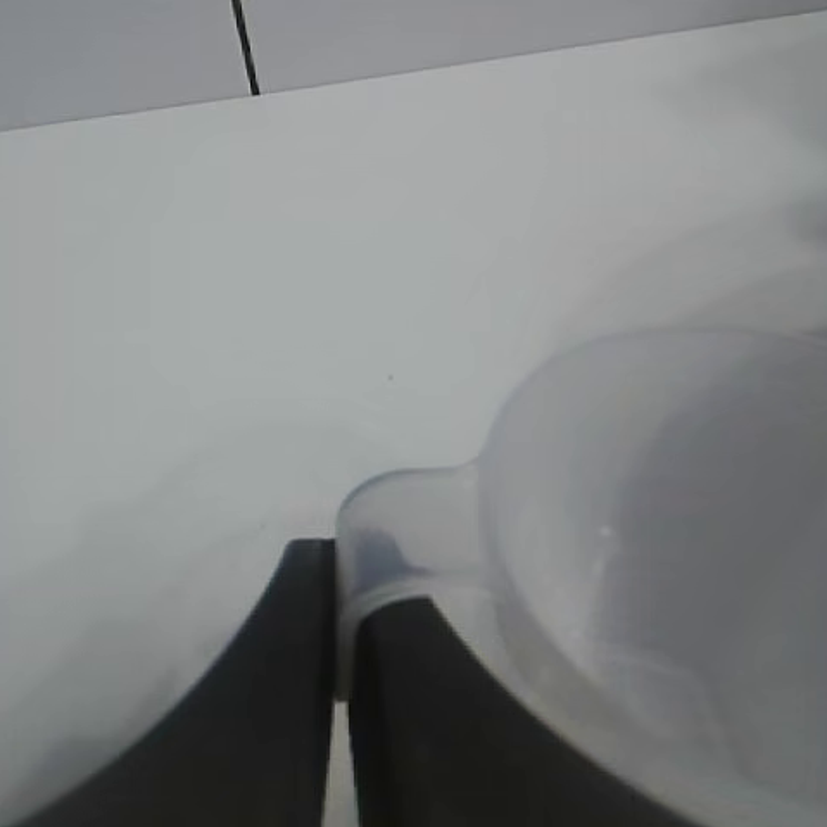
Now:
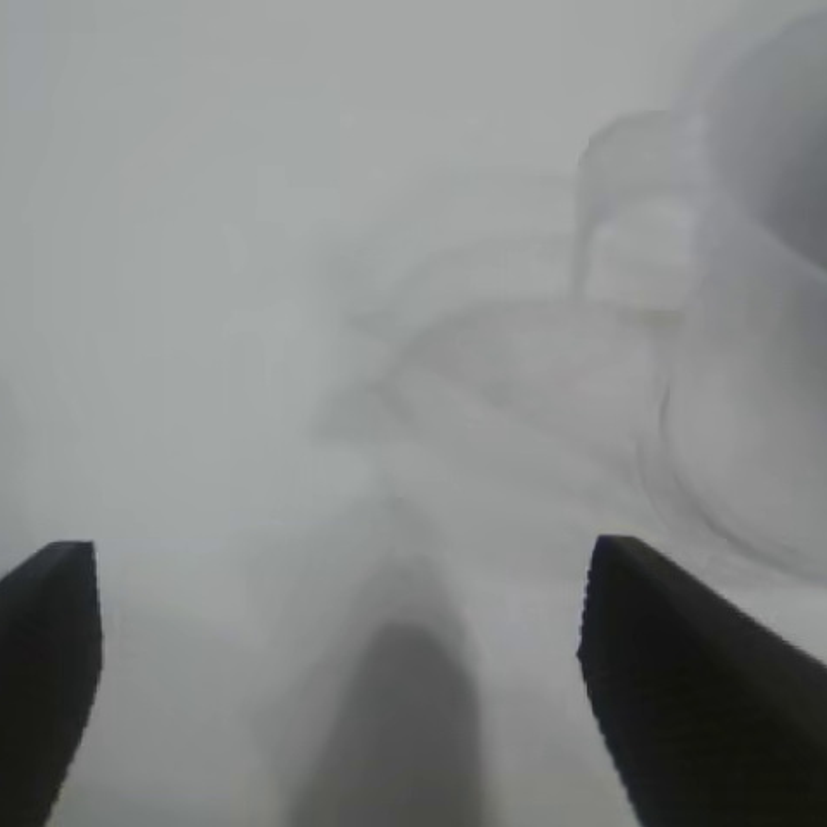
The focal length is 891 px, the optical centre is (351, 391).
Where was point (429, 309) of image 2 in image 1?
hidden
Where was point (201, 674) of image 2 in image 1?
out of view
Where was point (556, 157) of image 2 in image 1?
[404, 454]
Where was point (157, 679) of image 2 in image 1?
out of view
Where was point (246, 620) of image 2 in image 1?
out of view
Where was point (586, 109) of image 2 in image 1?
[433, 399]
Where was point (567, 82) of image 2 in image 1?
[416, 368]
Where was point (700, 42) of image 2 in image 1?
[541, 327]
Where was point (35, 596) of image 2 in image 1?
on the gripper
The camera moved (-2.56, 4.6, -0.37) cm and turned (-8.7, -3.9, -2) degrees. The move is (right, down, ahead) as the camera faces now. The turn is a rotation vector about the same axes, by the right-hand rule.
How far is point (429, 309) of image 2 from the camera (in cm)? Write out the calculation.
Match in image 1: hidden, so can't triangulate
Depth by eye ≈ 22.7 cm
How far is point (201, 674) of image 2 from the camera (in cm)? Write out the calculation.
Match in image 1: out of view, so can't triangulate
Depth by eye ≈ 18.1 cm
